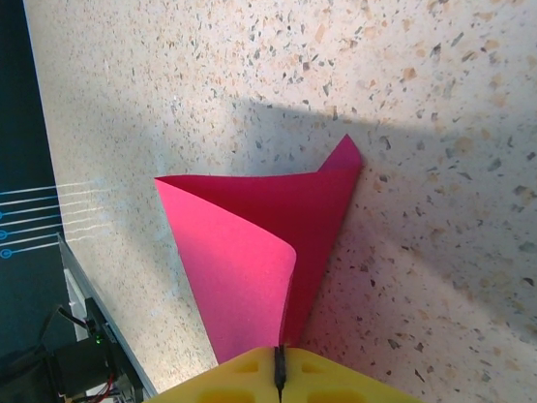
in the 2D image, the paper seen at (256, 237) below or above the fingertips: Above.
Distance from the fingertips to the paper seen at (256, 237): 4 centimetres.
